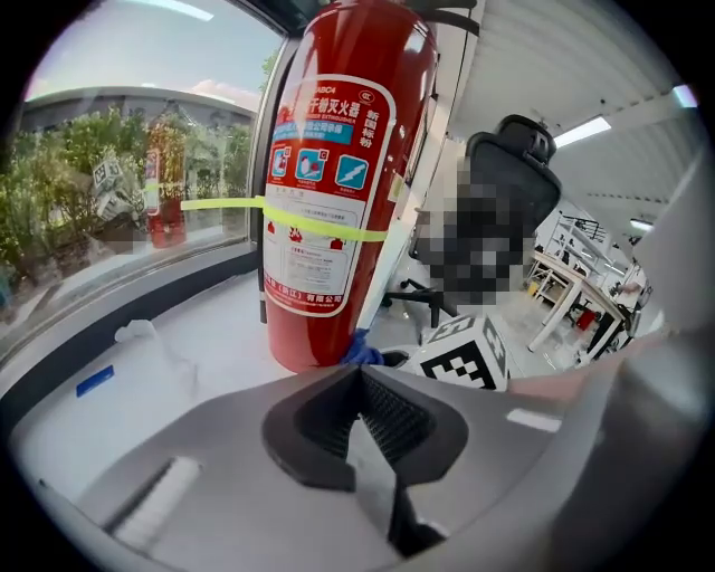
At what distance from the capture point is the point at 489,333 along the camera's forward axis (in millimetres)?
124

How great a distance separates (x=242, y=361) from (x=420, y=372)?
225 millimetres

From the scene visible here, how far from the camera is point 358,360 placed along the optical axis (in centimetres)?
21.8

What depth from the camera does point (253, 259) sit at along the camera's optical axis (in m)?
0.368

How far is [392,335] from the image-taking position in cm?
87.0

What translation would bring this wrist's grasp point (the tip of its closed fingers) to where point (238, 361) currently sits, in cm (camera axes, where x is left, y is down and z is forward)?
(17.0, 5.5, 8.4)

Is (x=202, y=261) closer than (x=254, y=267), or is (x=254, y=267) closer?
(x=202, y=261)

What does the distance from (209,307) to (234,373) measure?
143 mm

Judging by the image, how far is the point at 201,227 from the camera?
32.0cm

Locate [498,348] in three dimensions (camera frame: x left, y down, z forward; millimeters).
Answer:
(-136, 62, 126)

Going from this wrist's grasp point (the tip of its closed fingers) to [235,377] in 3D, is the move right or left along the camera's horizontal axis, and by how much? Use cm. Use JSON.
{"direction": "left", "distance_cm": 16.4}

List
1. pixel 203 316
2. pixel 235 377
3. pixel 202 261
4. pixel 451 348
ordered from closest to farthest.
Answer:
pixel 451 348, pixel 235 377, pixel 203 316, pixel 202 261

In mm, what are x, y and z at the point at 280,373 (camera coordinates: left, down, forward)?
(100, 122, 201)

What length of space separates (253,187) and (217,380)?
0.409 meters

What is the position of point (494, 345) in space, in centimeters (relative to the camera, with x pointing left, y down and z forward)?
(-12.2, 5.5, 11.9)

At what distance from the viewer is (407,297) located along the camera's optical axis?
41.32 inches

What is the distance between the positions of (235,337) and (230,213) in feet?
1.074

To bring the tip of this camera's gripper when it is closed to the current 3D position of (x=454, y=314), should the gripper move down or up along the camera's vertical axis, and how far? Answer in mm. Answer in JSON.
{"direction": "down", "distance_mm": 142}

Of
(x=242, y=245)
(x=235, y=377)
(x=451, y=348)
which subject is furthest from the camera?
(x=242, y=245)

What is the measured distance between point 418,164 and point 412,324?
8.187 ft

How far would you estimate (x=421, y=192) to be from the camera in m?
2.367

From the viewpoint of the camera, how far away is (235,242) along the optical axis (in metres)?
0.372

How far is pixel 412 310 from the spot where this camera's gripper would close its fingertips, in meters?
1.075

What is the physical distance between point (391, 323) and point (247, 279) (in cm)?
79.3

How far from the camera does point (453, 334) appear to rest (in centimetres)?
13.0

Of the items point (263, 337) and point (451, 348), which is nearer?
point (451, 348)
